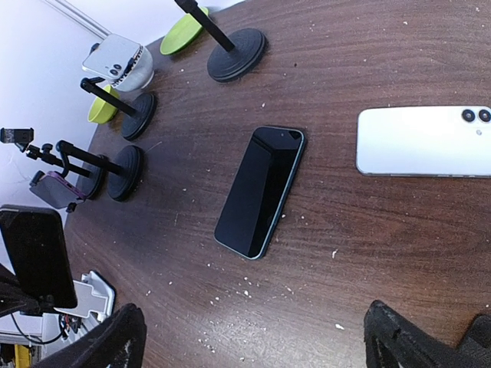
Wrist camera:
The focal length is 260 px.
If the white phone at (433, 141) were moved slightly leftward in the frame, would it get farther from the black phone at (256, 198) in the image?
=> no
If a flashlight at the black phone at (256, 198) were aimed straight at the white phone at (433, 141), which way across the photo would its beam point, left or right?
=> right
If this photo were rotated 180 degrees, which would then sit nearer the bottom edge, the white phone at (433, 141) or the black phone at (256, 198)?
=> the white phone
